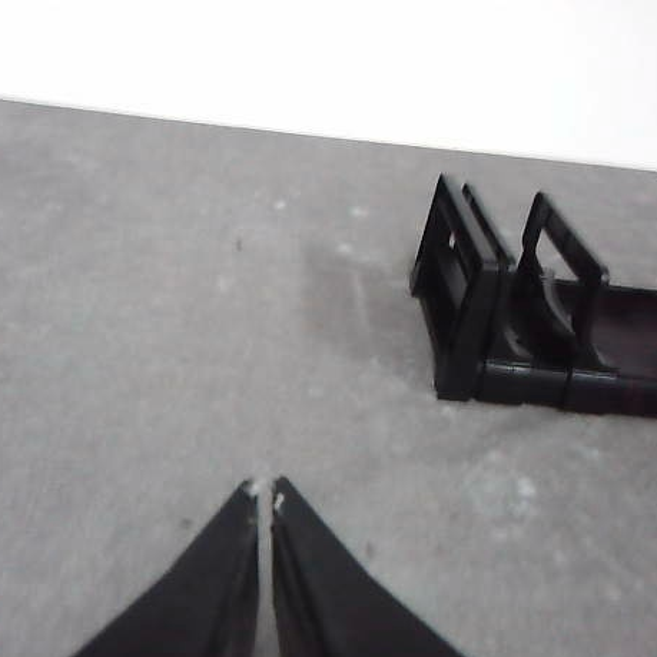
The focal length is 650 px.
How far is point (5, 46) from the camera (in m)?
0.666
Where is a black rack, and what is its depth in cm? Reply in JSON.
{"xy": [546, 364], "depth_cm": 34.6}
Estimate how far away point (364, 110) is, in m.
0.685
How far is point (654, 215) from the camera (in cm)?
59.8
